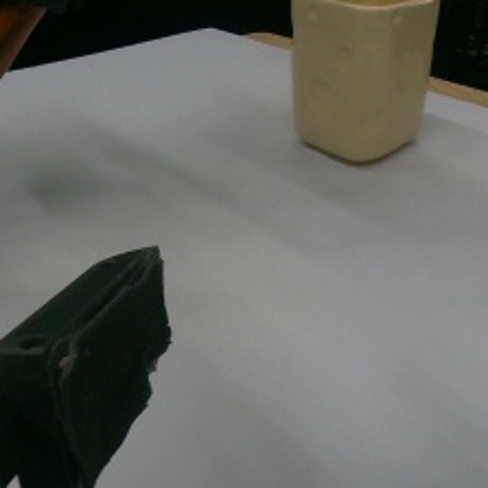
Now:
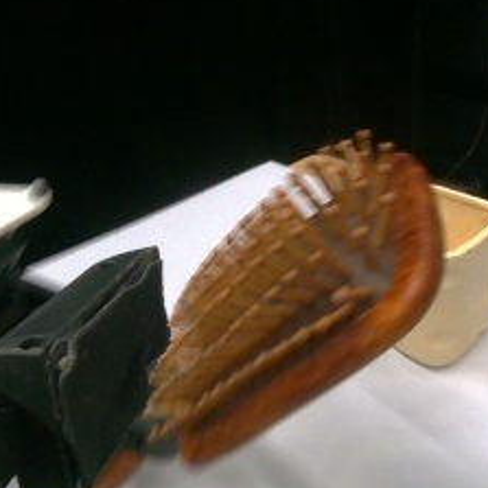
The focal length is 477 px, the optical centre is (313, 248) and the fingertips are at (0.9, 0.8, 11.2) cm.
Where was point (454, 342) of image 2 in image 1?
[380, 129]
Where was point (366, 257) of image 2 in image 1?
out of view
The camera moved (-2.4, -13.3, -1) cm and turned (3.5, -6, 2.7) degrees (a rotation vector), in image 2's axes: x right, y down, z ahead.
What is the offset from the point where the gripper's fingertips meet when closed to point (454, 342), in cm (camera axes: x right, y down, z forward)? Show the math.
In image 1: (380, 129)
Lens distortion: small
With the camera's turn undone = (380, 129) rotated by (-3.5, 6, -2.7) degrees = (426, 153)
Disparity in y = 153 − 342 = -189 px
Pixels from centre = 153 − 248 = -95 px
Depth = (focal length × move down − pixels from centre × move ahead) ÷ disparity = (477 × (-13.3) − (-95) × (-1)) ÷ (-189) = (-6344.1 − 95) ÷ (-189) = -6439.1 ÷ (-189) = 34.1 cm
Right of the camera = (x − centre x) × depth ÷ focal length = (454 − 313) × 34.1 ÷ 477 = 10.1 cm
Down from the camera = (y − centre y) × depth ÷ focal length = (342 − 248) × 34.1 ÷ 477 = 6.7 cm
Offset = (right, down, depth) − fingertips = (10.1, 6.7, 34.1) − (0.9, 0.8, 11.2) = (9.2, 5.9, 22.9) cm
Between the fingers? no
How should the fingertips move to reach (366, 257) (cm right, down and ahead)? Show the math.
In image 1: out of view, so can't triangulate
Depth ≈ 14.1 cm
Right of the camera = (x − centre x) × depth ÷ focal length = (366 − 313) × 14.1 ÷ 477 = 1.6 cm
Down from the camera = (y − centre y) × depth ÷ focal length = (257 − 248) × 14.1 ÷ 477 = 0.3 cm
Offset = (right, down, depth) − fingertips = (1.6, 0.3, 14.1) − (0.9, 0.8, 11.2) = (0.7, -0.5, 2.9) cm
Between the fingers? no
